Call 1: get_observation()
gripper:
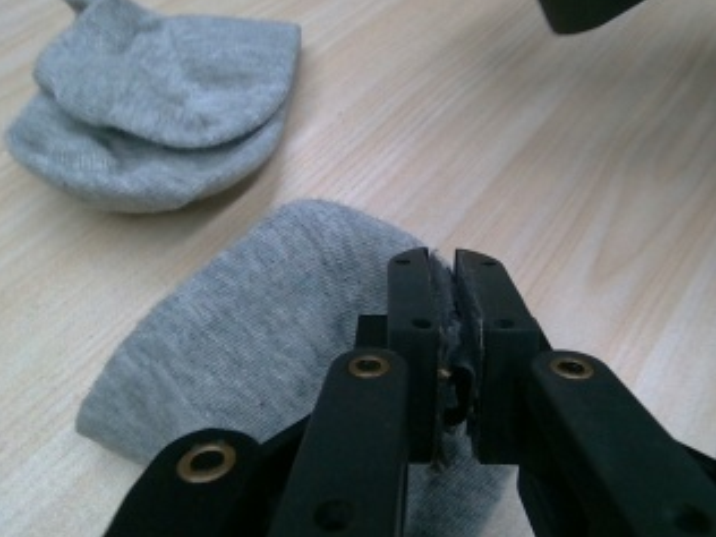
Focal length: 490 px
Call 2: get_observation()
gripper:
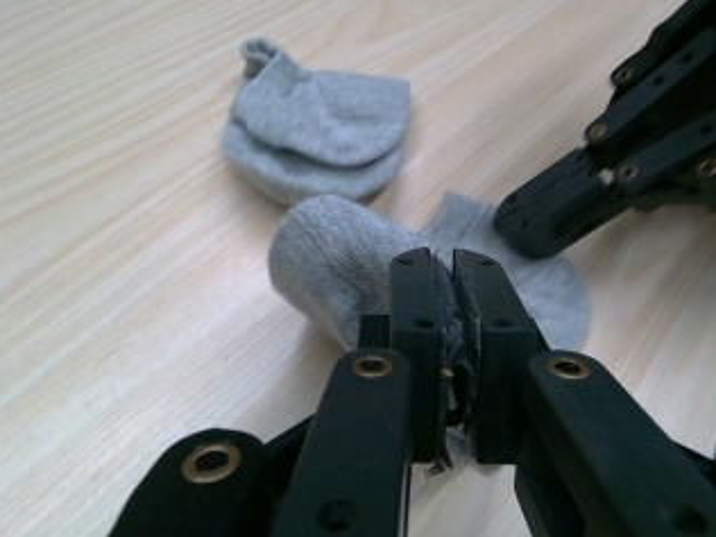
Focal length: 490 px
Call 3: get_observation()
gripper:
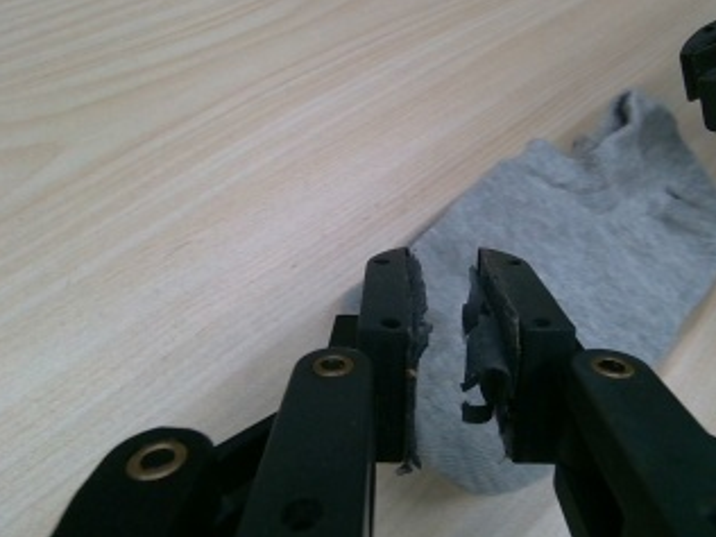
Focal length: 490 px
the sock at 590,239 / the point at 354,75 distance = 4.6 inches
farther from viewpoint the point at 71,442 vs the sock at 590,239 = The sock at 590,239
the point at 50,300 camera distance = 5.9 inches
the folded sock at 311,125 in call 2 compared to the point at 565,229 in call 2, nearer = The point at 565,229 in call 2
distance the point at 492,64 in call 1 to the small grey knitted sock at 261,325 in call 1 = 5.4 inches
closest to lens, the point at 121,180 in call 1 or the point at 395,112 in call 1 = The point at 121,180 in call 1
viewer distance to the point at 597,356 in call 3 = 2.8 inches
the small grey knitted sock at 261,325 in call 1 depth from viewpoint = 4.3 inches
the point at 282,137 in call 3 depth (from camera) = 7.4 inches
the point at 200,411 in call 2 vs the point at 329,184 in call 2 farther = The point at 329,184 in call 2
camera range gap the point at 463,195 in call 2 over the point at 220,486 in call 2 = 5.5 inches
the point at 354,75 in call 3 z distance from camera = 8.3 inches
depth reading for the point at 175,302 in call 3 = 6.0 inches
